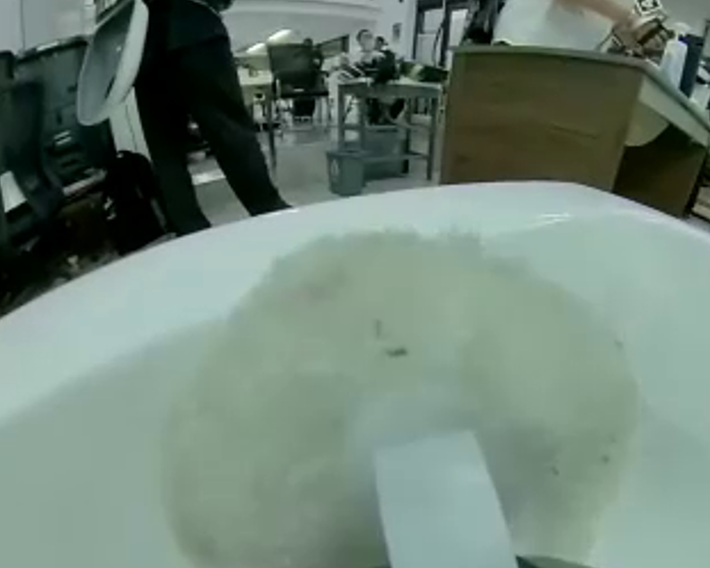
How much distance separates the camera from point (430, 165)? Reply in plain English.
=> Close to 307 centimetres.
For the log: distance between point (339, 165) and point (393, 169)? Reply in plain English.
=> Roughly 87 centimetres.
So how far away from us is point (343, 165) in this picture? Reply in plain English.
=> Point (343, 165) sits about 246 centimetres away.
